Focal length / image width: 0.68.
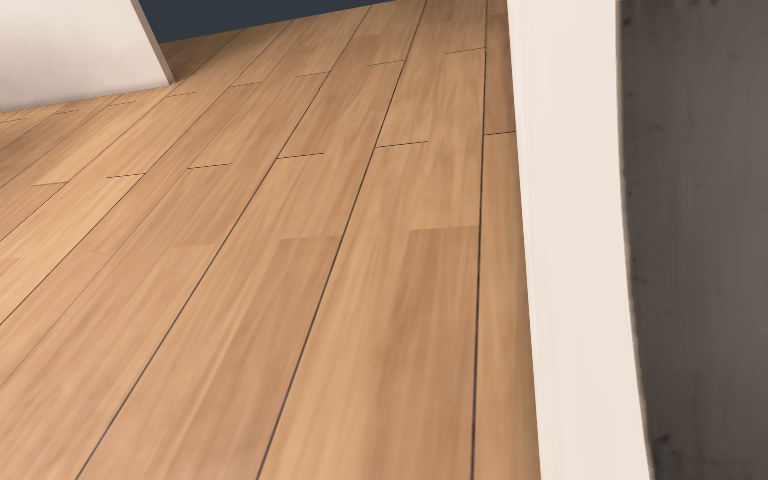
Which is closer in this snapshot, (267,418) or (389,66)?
(267,418)

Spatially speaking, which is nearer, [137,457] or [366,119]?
[137,457]

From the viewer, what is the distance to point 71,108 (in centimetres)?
226.1

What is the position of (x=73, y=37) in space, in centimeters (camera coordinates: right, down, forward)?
(-126.5, -82.5, 215.2)

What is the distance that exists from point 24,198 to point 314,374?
4.251ft

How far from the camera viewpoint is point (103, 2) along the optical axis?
203.9cm

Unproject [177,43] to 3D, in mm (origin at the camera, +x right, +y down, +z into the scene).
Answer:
(-1103, -1049, 2821)

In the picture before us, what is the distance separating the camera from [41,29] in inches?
84.73

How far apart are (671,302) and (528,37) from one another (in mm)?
191

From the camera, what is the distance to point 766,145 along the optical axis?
0.454ft

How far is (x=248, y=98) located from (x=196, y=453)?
1.415 meters

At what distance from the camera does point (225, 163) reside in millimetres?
1492

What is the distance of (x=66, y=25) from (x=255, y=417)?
6.778ft

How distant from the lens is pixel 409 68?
1.785m

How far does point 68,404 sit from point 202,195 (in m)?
0.629

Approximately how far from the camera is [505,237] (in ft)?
3.208

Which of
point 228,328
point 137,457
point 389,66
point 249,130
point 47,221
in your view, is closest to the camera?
point 137,457

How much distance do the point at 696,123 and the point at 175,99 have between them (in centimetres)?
214.2

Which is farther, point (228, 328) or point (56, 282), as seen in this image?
point (56, 282)

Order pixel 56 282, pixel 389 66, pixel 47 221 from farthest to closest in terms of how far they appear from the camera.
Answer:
1. pixel 389 66
2. pixel 47 221
3. pixel 56 282

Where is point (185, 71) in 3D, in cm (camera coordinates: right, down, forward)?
(-88.2, -74.9, 234.7)

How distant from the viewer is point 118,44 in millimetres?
2139

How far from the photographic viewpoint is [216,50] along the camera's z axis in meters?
2.527
